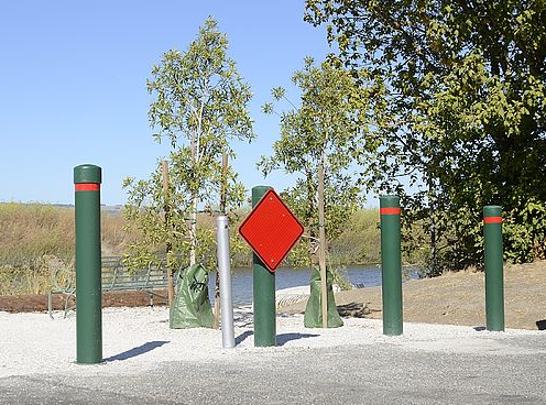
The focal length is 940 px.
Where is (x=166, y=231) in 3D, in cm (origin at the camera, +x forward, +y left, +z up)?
(1263, 144, -39)

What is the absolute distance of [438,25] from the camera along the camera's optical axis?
1802 centimetres

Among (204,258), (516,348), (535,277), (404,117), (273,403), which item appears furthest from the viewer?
(404,117)

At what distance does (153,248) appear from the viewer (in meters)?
12.6

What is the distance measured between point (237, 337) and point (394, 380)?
440cm

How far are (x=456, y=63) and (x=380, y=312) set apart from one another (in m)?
5.35

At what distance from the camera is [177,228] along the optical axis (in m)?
12.8

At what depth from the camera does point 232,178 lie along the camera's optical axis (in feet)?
41.2

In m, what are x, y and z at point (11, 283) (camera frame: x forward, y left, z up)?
(21.31, 6.02, -1.86)

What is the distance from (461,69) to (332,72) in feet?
8.03

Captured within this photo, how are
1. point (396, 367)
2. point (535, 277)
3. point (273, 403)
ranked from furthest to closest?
point (535, 277)
point (396, 367)
point (273, 403)

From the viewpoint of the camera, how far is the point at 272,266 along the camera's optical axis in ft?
32.8

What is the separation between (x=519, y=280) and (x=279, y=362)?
9.02 metres

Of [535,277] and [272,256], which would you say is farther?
[535,277]

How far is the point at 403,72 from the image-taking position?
19.8 metres

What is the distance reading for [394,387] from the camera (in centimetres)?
686

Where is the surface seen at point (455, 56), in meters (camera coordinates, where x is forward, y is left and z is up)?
(18.52, -3.53, 2.82)

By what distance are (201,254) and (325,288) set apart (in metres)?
1.80

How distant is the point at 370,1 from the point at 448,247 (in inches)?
227

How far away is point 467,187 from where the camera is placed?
743 inches

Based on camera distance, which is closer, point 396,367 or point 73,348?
point 396,367

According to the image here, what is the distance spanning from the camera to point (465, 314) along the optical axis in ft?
46.8

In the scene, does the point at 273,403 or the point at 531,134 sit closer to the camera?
the point at 273,403
